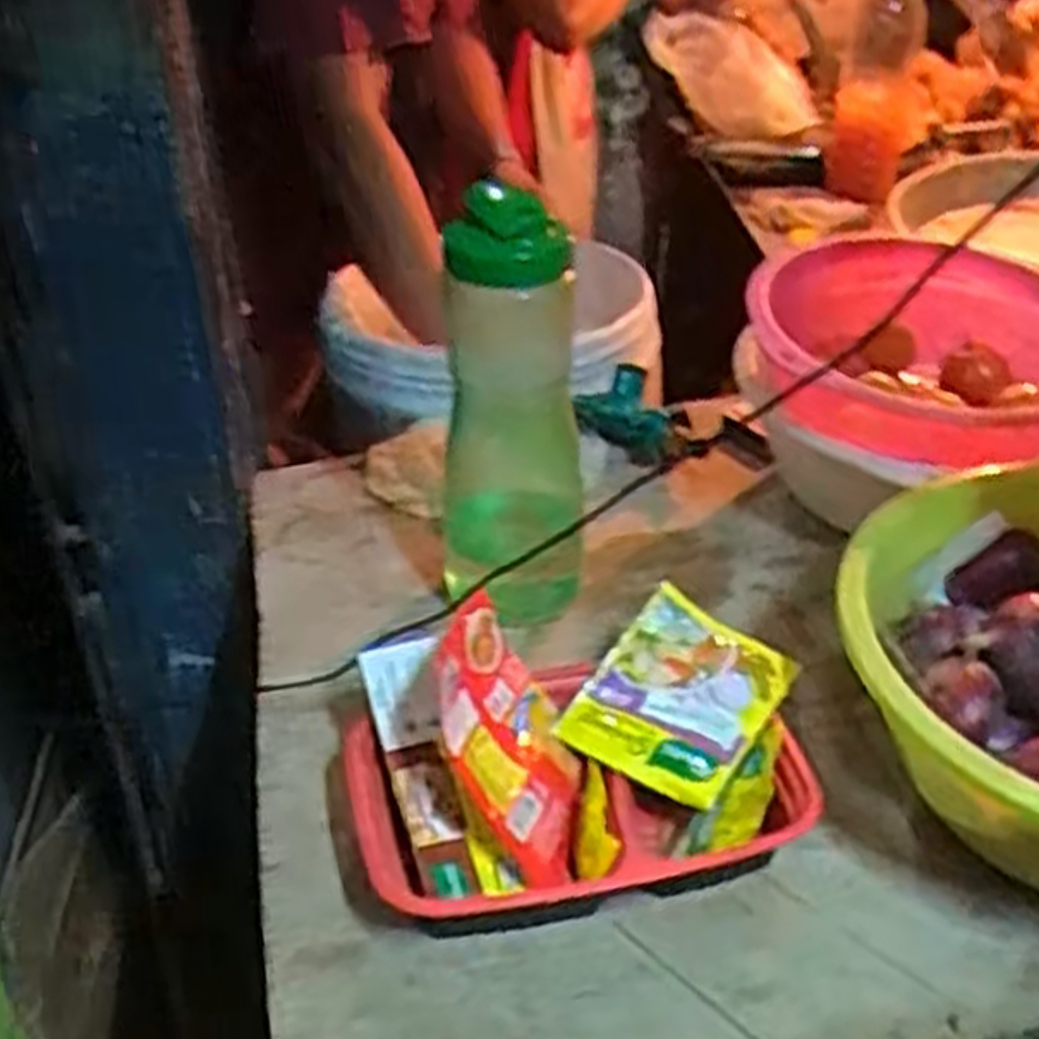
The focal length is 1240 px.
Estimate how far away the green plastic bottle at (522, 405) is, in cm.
74.7
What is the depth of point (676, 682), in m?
0.646
